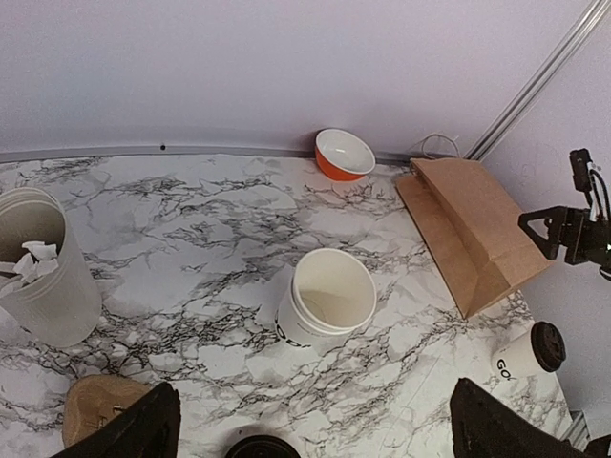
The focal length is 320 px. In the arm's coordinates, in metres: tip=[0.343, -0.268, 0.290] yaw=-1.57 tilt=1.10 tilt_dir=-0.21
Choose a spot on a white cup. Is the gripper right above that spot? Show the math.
White cup: pixel (327, 302)
Spot straight below the gripper: (220, 423)
Gap right in the image ≈ 0.113 m
Gap up in the image ≈ 0.151 m
Image right, in the arm's axes = (cos(yaw), sin(yaw)) = (cos(-1.57), sin(-1.57)) = (0.001, -1.000)
Image up, in the arm's axes = (-sin(yaw), cos(yaw)) = (1.000, 0.001)
Move = gap right × image right + gap up × image up = 0.113 × (0.001, -1.000) + 0.151 × (1.000, 0.001) = (0.151, -0.113) m
New position = tip + move = (0.343, -0.268) + (0.151, -0.113) = (0.494, -0.381) m
Distance to move = √(0.151² + (-0.113)²) = 0.189 m
Lined up (within 0.02 m)? 0.189 ≥ 0.02, so no
